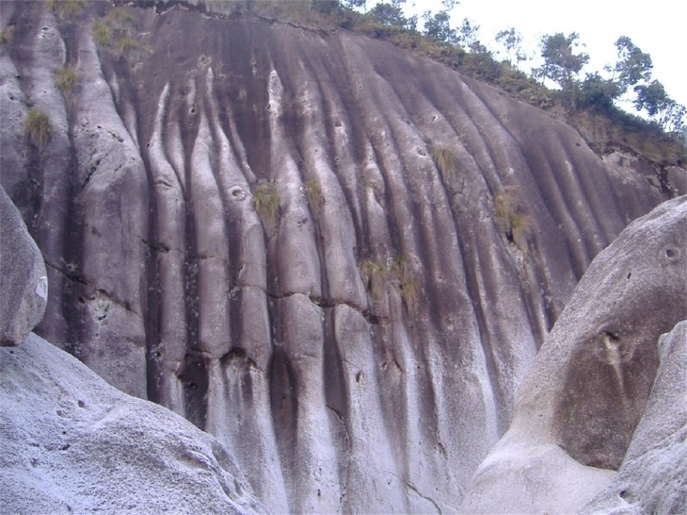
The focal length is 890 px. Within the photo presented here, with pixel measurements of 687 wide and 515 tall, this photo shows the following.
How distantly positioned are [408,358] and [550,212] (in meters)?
5.89

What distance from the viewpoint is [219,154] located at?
1966 centimetres

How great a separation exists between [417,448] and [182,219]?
649cm

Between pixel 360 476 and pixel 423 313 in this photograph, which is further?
pixel 423 313

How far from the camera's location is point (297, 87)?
72.5ft

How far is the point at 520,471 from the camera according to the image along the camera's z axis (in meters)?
9.17

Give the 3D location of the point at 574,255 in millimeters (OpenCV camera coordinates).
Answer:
(5133, -42, 19797)

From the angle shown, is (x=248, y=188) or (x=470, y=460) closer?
(x=470, y=460)

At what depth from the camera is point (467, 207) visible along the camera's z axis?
19875 millimetres

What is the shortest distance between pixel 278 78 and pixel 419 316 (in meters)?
7.86

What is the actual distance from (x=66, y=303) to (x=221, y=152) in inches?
220

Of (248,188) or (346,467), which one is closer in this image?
(346,467)

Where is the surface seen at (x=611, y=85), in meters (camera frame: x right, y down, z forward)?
(7.06, -4.53, 23.42)

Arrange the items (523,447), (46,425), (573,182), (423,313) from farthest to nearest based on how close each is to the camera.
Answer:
(573,182), (423,313), (523,447), (46,425)

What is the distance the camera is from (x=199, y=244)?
57.6 ft

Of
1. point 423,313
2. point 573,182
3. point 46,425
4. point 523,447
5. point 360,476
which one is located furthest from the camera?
point 573,182

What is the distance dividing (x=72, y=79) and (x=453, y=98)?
9491 mm

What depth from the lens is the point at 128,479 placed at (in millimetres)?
5777

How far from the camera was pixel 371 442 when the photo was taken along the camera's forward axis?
15586 millimetres

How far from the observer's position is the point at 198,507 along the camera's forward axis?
19.2ft

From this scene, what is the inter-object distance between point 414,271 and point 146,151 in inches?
248

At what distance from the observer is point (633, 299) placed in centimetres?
971

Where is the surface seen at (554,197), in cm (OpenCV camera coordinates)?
(496, -142, 2095)
